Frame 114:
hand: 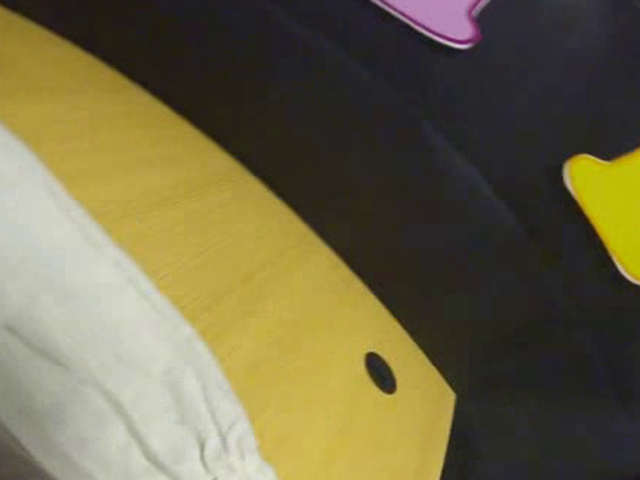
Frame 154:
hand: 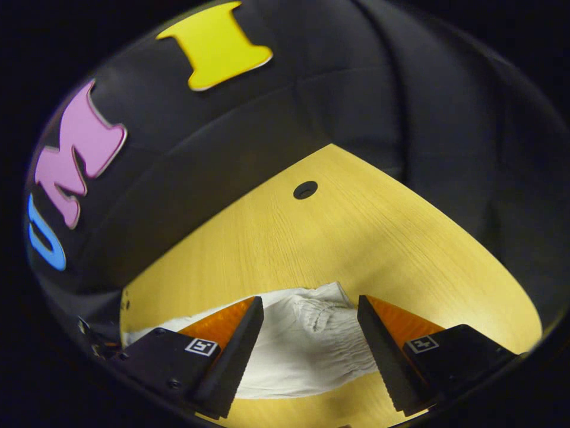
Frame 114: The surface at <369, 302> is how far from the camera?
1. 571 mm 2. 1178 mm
1

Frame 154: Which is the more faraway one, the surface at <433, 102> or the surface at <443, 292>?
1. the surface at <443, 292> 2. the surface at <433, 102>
2

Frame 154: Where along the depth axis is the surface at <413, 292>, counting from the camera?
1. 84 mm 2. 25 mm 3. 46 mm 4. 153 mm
4

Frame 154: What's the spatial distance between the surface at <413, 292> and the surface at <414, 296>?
7 mm

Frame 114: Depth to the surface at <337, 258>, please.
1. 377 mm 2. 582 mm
2

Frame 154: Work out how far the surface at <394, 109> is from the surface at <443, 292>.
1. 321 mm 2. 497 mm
2

